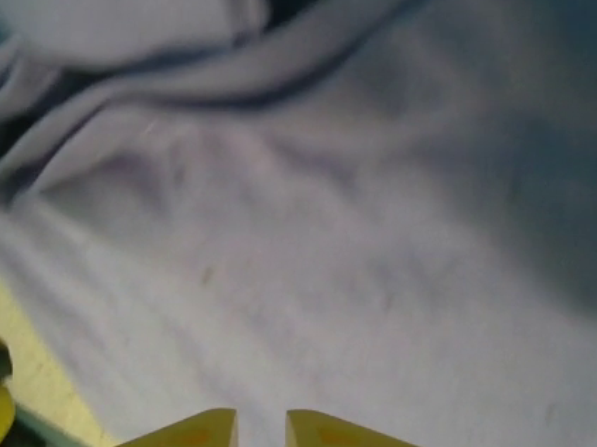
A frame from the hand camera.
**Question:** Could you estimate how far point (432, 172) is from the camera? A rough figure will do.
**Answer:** 0.12 m

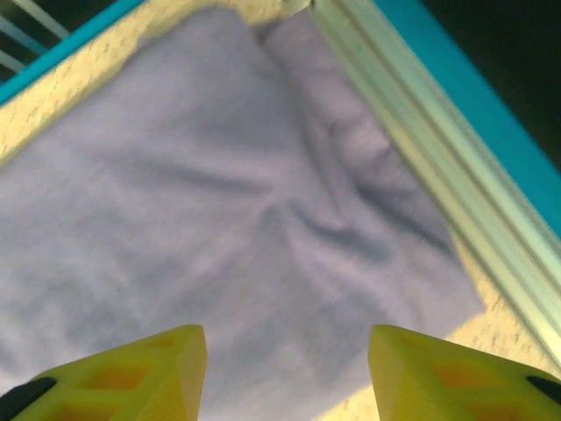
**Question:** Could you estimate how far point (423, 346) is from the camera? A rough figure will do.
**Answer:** 0.08 m

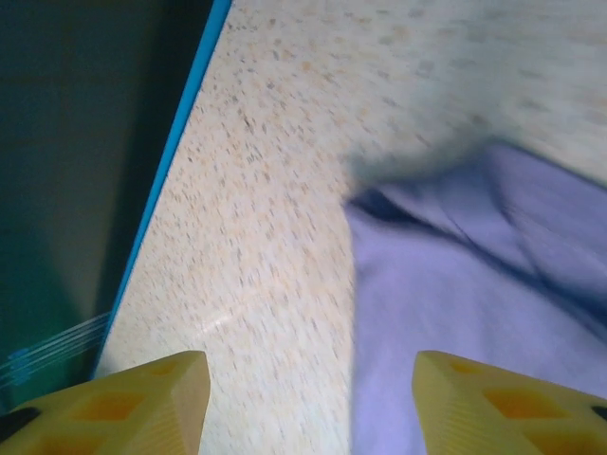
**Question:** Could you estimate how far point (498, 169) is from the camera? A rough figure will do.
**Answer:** 0.12 m

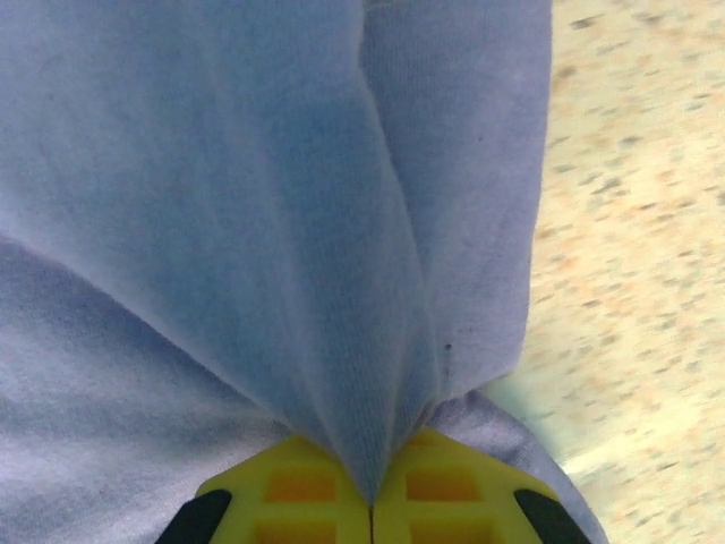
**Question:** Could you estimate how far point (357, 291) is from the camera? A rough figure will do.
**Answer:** 0.09 m

